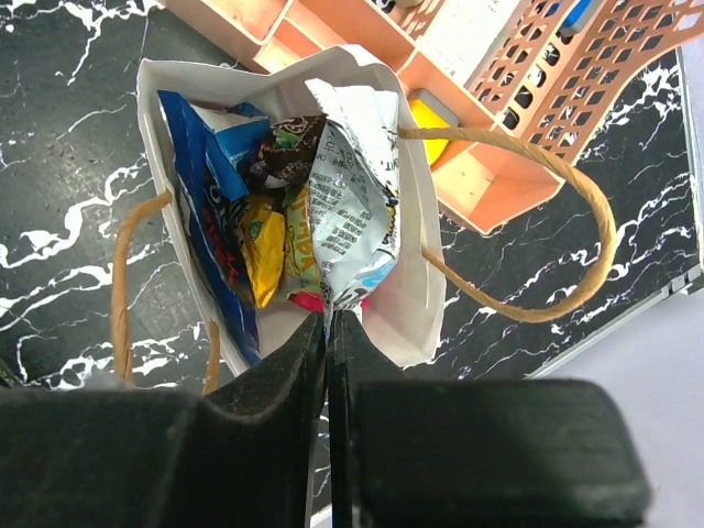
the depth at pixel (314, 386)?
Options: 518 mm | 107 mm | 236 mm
107 mm
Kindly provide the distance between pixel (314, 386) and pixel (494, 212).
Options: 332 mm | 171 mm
332 mm
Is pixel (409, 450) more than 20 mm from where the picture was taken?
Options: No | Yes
Yes
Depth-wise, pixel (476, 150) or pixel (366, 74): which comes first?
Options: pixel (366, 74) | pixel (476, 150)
pixel (366, 74)
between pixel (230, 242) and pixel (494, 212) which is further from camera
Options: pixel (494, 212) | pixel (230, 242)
pixel (494, 212)
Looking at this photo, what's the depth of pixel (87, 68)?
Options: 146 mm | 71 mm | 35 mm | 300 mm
300 mm
